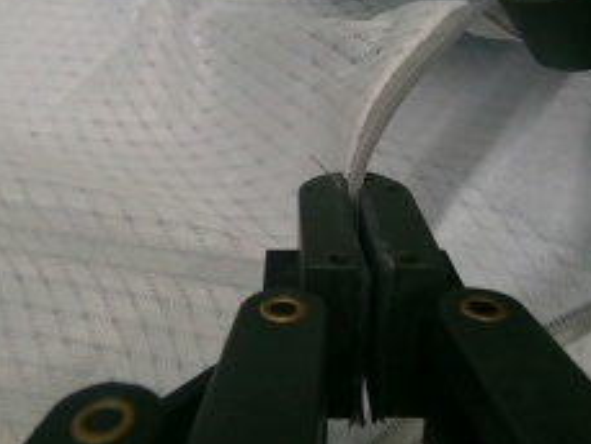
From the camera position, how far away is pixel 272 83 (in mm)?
157

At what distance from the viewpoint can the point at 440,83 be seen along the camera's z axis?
0.522 feet

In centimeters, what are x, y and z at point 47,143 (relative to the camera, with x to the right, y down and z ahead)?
(-6.9, -2.2, 15.4)

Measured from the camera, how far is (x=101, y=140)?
0.506 feet

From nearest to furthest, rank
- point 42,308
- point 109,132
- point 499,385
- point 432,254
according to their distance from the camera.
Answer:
point 499,385, point 432,254, point 42,308, point 109,132

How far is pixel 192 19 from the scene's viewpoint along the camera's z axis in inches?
6.84

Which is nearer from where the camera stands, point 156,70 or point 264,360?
point 264,360

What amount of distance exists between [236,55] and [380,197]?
9.0 cm

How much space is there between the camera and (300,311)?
6.9 cm

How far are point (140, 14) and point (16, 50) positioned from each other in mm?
40

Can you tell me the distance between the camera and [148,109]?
0.522 ft

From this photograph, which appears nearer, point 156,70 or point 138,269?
point 138,269

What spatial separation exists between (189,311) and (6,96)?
0.294 ft

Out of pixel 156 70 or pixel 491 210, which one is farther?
pixel 156 70

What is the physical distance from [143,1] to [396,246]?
0.139m

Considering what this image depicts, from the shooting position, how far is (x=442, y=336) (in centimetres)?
6.7

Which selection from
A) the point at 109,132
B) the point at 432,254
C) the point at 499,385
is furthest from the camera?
the point at 109,132

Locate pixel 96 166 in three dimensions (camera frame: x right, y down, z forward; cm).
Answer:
(-5.4, -1.5, 15.1)

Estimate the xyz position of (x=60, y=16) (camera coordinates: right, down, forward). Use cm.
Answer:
(-7.7, -6.7, 17.7)

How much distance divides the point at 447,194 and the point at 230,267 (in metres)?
0.059

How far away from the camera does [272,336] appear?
6.5 centimetres

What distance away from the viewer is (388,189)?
0.098 meters

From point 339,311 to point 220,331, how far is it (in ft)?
0.190
